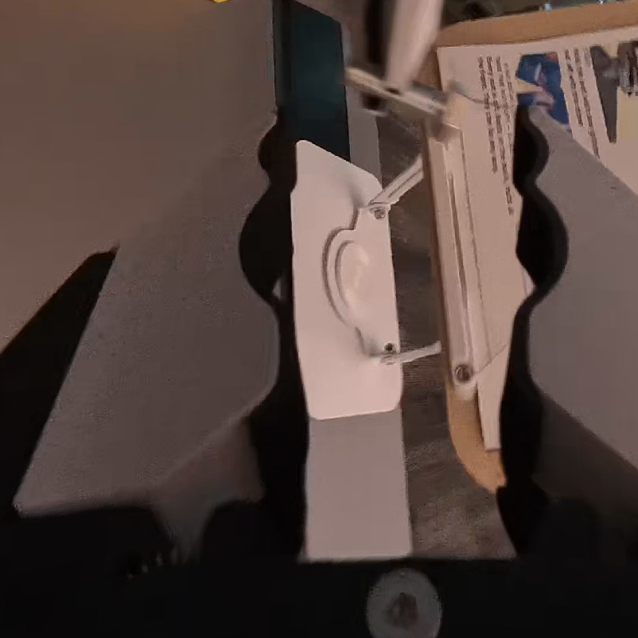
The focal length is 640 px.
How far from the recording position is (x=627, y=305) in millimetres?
80

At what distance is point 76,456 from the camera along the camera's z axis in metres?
0.07

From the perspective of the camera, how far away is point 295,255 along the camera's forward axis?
0.51 m

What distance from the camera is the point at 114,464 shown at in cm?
7.4

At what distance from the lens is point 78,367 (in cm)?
8.4

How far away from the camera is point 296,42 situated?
556 millimetres

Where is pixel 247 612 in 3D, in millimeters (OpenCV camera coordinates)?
(-4, 22, 58)

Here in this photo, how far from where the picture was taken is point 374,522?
571mm

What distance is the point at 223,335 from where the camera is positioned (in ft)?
0.28

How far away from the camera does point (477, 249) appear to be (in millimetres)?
425
